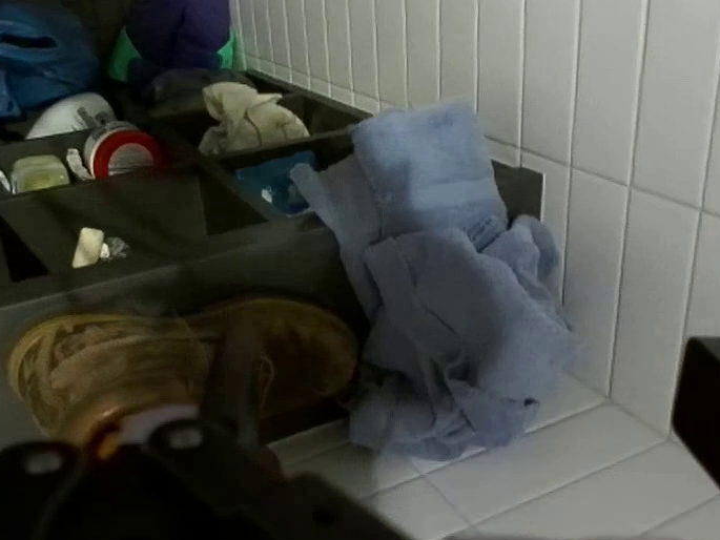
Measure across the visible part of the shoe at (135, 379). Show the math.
Real span ≈ 27.7 cm
Endpoints: (15, 391), (357, 359)
Span in pixels = √((357 − 15)² + (391 − 359)²) = 343 px
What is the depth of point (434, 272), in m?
0.643
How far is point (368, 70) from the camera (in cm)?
103.3
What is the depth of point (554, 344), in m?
0.602
